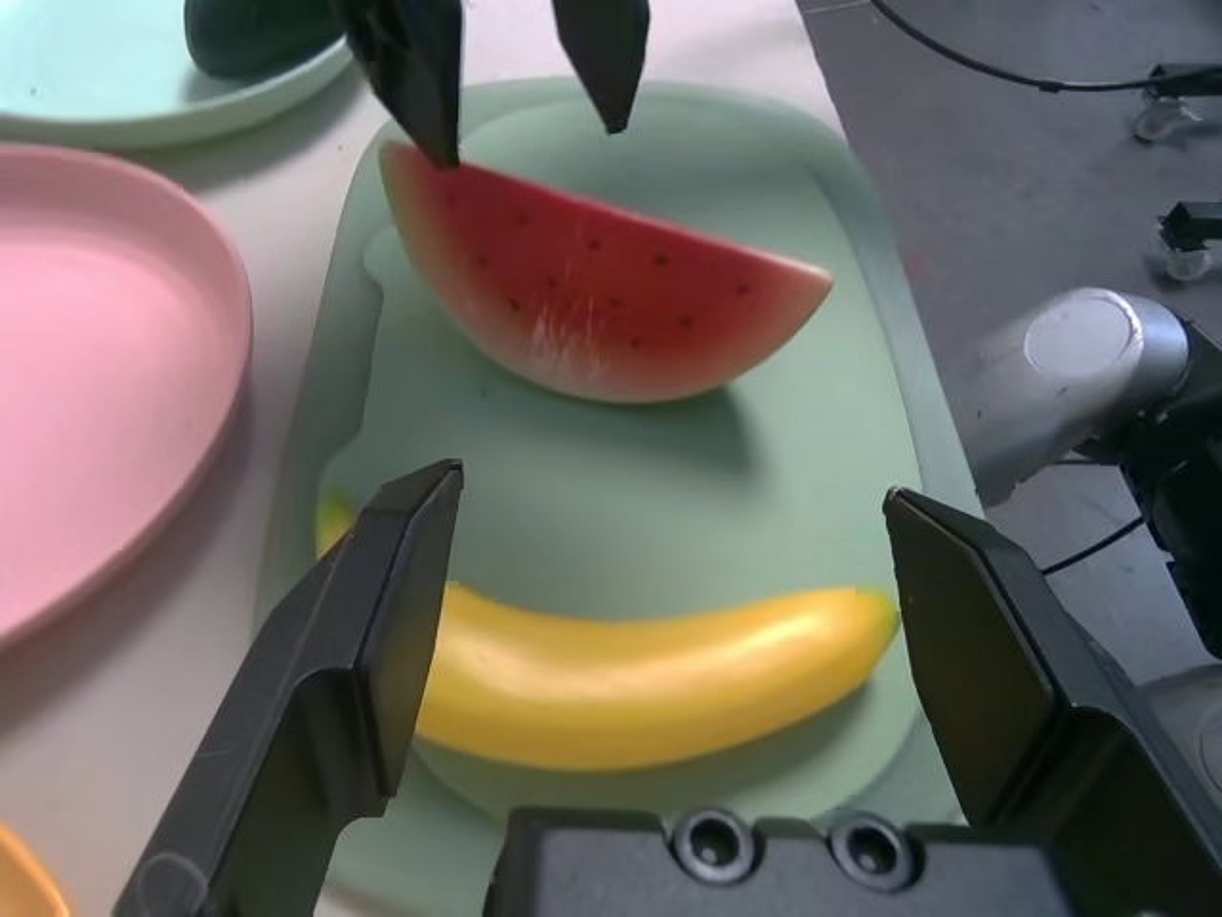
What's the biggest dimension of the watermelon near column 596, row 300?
~11.7 cm
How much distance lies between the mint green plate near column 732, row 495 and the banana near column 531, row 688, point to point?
~9.8 cm
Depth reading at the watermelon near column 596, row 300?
~22.6 cm
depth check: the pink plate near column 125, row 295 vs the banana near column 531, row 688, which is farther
the pink plate
